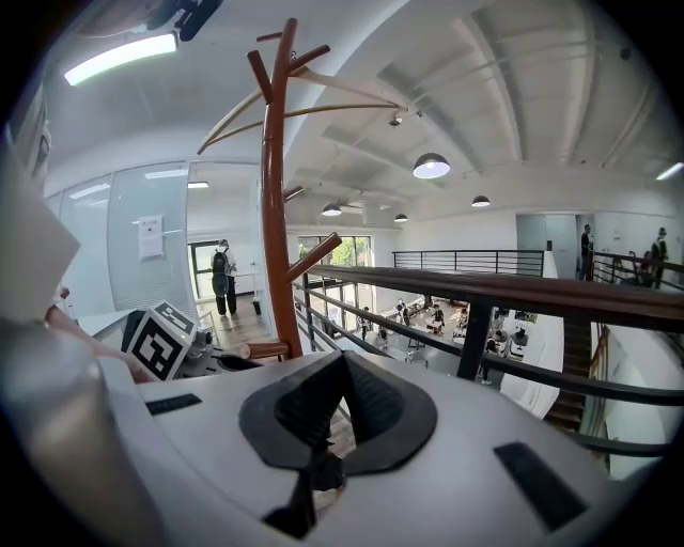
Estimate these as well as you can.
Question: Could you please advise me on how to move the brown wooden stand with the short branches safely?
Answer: Please hold its main upright post firmly and keep it vertical, taking care that its branches don't hit the railing or anything nearby.

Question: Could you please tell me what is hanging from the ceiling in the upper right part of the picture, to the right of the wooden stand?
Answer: Those are dome-shaped pendant lamps.

Question: Find the depth of the point at (x=403, y=345).
Answer: 14.0 feet

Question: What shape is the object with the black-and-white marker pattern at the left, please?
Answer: It is a cube-like box shape.

Question: Need depth of the pole near (x=281, y=213) from the camera.
Answer: 0.7 feet

